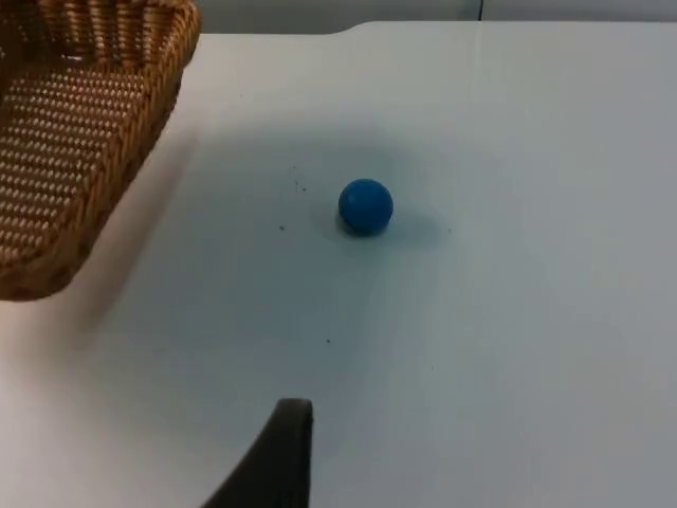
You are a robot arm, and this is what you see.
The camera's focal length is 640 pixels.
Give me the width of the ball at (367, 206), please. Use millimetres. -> Around 43 millimetres
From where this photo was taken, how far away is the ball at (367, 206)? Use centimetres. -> Around 48.4 centimetres
